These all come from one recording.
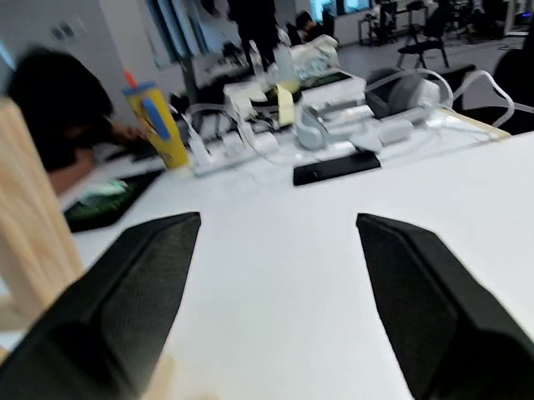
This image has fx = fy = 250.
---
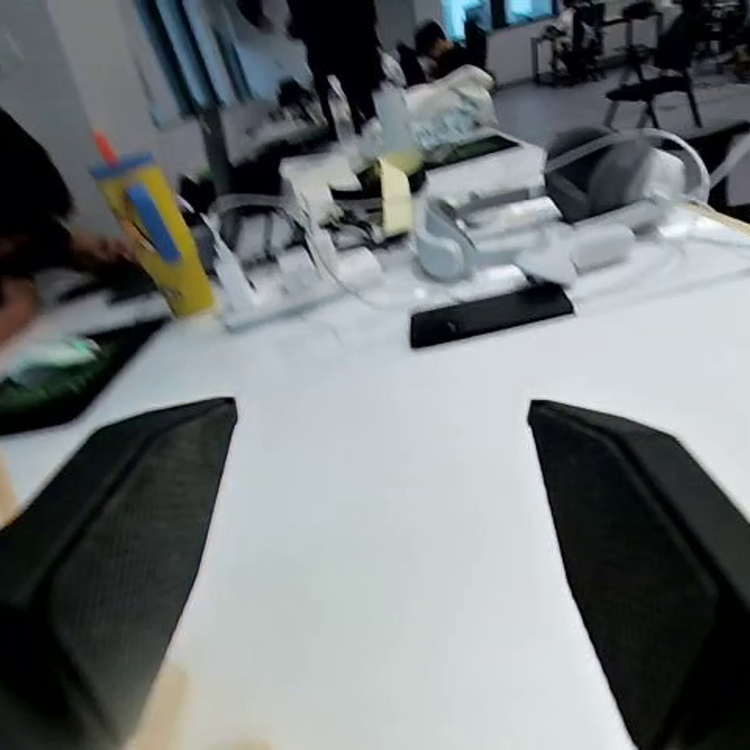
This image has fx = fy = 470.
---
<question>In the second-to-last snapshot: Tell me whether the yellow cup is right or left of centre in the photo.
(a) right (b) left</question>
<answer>(b) left</answer>
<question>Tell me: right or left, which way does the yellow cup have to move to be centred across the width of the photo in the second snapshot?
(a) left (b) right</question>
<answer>(b) right</answer>
